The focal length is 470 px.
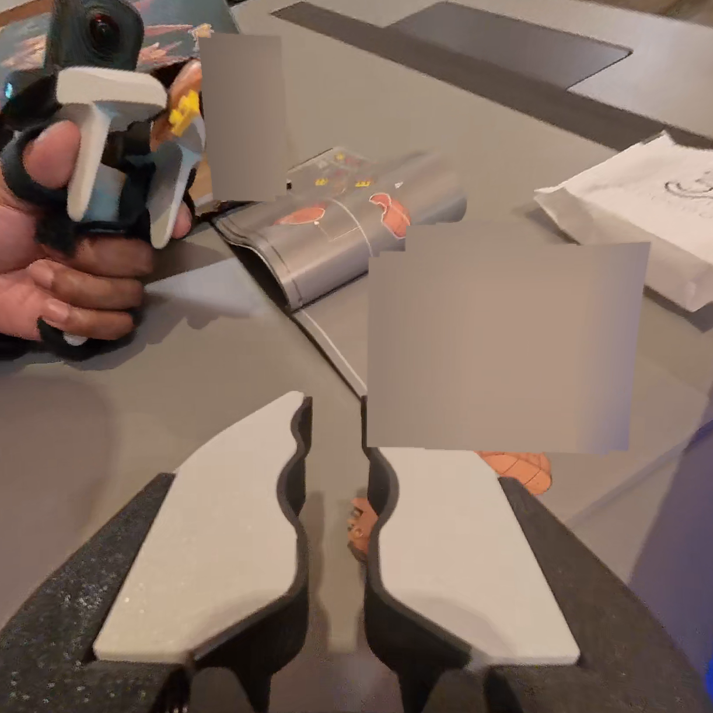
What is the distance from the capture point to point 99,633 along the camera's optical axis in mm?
58

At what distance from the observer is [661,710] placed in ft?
0.173

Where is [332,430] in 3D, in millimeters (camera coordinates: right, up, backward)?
(-13, -41, -237)

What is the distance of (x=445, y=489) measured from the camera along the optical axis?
0.090 metres

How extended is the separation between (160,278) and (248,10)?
21.62 inches

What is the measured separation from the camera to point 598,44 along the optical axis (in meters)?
0.481

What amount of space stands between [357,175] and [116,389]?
8.64 inches

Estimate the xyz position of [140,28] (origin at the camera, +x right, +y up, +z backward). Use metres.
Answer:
(-0.129, 0.188, -0.310)

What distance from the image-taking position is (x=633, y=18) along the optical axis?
0.505m

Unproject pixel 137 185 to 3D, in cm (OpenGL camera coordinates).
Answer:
(-11.9, 8.8, -26.7)

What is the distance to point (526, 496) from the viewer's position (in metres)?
0.089

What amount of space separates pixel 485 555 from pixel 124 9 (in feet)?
1.169

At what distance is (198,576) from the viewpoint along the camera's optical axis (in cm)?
6.7

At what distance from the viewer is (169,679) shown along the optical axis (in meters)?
0.053

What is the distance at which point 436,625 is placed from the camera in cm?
6.2
